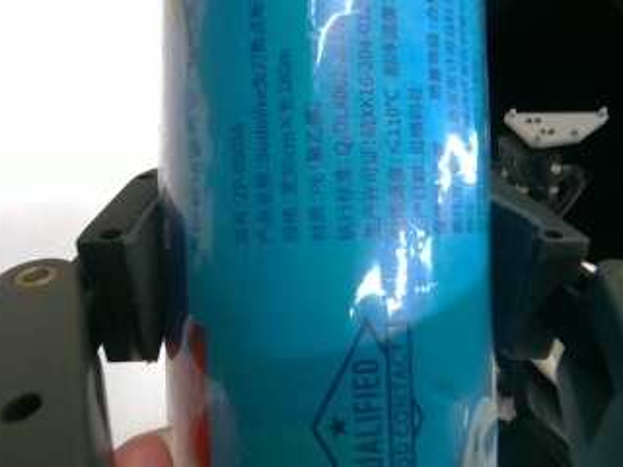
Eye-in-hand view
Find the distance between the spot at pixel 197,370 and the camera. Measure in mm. 72
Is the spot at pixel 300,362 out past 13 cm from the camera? nope
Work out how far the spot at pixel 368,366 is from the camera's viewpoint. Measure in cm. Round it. 7
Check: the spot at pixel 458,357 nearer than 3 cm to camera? nope
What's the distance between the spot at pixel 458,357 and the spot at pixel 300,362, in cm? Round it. 3
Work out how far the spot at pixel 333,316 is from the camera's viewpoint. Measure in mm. 65
